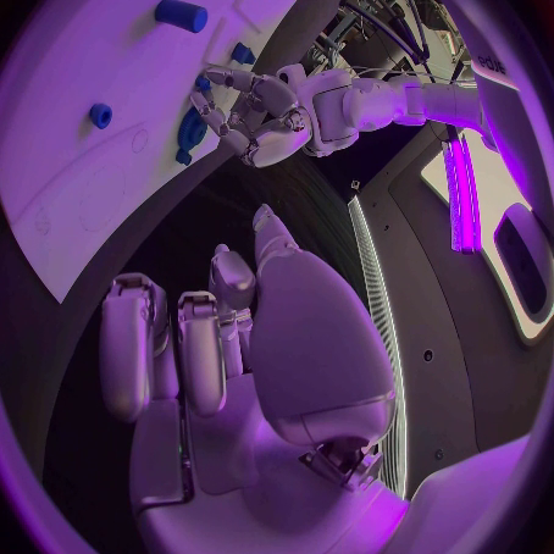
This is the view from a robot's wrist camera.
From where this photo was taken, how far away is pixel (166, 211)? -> Around 29.1 cm.
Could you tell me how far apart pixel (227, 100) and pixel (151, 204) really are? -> About 21.0 cm, straight-line.
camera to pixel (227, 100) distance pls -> 23.1 cm, roughly.
